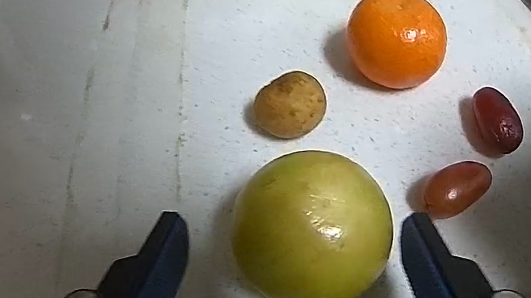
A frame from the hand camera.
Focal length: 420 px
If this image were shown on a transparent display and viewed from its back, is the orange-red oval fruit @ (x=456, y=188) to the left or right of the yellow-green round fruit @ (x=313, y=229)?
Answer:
left
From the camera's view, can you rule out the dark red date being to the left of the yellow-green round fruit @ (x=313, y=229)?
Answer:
yes
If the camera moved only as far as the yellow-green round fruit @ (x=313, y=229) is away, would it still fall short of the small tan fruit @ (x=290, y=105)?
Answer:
yes
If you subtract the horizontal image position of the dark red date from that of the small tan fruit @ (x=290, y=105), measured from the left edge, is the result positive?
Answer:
no
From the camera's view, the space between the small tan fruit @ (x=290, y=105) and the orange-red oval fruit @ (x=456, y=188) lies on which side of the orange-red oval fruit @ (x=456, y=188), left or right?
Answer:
left
